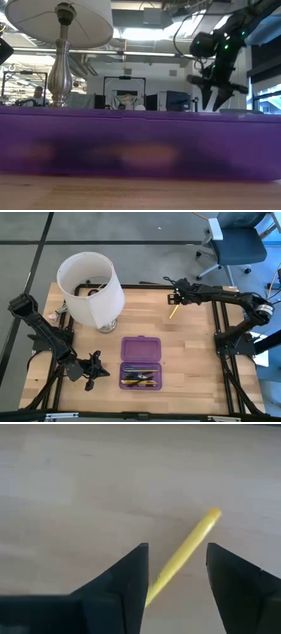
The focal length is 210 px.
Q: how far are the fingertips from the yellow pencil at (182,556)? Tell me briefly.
Roughly 0.071 metres.
